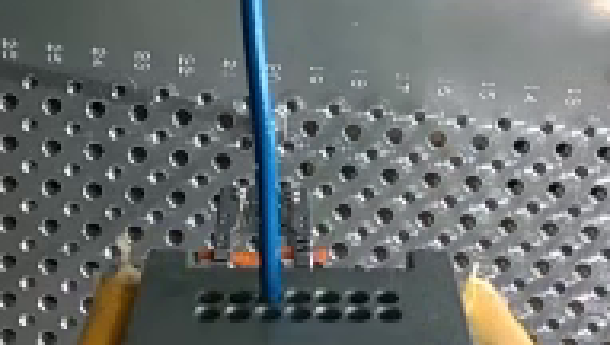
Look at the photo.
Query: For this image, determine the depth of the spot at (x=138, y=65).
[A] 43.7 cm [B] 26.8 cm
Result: A
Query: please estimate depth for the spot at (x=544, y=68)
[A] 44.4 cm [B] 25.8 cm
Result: A
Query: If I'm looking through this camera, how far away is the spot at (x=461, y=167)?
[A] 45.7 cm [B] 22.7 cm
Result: A
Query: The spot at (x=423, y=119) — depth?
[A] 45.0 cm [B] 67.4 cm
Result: A
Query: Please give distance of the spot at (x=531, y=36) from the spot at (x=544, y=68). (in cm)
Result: 1.6 cm
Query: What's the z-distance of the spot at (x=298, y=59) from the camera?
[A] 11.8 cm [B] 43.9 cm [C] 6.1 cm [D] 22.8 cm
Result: B
